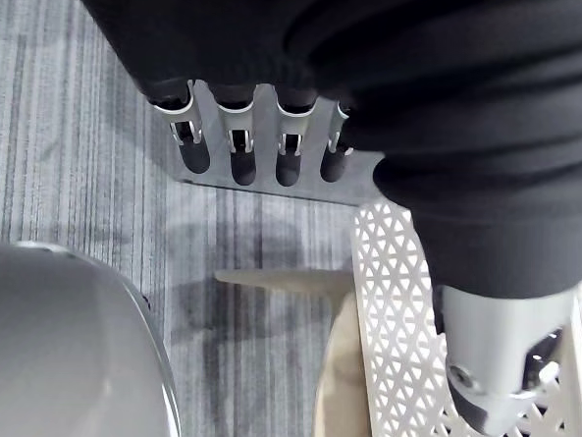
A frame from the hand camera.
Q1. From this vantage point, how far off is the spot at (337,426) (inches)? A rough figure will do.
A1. 9 in

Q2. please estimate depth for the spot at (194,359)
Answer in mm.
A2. 545 mm

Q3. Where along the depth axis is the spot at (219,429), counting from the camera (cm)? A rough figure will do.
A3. 55 cm

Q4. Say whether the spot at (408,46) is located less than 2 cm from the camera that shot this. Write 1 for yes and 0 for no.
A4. 0

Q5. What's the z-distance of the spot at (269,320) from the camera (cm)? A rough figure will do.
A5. 62 cm

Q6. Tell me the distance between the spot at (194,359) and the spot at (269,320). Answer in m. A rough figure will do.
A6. 0.16 m

